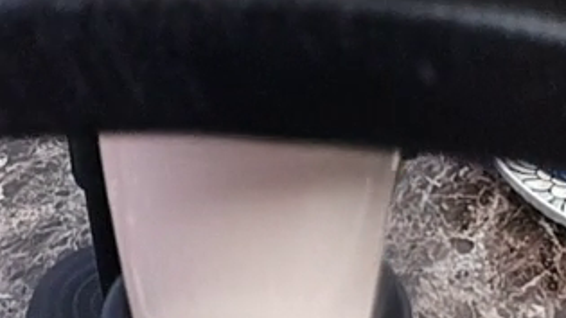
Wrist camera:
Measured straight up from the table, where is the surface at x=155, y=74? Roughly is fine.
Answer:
261 millimetres
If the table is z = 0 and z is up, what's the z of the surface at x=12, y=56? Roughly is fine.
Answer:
262 millimetres
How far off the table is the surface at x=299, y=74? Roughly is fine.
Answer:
262 millimetres
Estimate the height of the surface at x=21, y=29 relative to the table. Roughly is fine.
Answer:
263 millimetres
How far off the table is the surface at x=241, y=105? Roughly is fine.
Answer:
260 millimetres
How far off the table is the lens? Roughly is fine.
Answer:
280 millimetres
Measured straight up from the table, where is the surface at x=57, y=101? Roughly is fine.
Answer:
259 millimetres
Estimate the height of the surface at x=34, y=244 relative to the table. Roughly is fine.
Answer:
0 millimetres
